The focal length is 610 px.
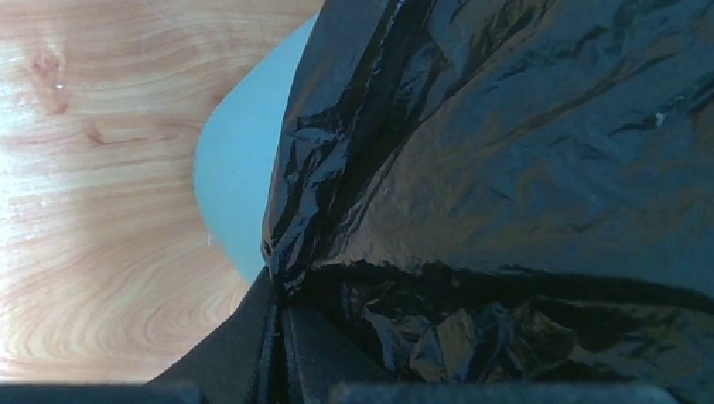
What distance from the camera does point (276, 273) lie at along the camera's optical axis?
0.118 m

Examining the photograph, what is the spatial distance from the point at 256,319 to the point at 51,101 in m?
0.196

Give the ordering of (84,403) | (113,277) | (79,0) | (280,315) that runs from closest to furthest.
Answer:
(84,403), (280,315), (79,0), (113,277)

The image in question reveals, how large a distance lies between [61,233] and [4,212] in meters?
0.025

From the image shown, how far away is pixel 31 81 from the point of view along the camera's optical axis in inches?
9.63

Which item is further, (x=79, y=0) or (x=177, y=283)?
(x=177, y=283)

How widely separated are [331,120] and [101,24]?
0.626 feet

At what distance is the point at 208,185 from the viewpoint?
28.3 cm

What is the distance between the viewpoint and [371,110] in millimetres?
110

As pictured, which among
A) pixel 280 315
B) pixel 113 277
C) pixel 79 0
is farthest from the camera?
pixel 113 277

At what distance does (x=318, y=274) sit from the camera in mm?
115

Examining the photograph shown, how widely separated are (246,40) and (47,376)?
0.182 m

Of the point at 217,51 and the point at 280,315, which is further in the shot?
the point at 217,51

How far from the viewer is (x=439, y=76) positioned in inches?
4.18

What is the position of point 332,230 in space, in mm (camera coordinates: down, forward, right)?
(5, 115, -5)

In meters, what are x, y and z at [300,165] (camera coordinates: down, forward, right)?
(-0.007, 0.113, -0.011)

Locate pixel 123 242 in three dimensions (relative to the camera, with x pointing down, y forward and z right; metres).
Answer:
(0.019, 0.271, -0.108)

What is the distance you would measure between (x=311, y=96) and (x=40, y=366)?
22.1 cm

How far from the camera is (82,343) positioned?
0.268 metres

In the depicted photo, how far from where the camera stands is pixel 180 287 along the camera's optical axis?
28.6cm

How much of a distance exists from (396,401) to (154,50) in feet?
0.867

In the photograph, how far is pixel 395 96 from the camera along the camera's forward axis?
0.363ft
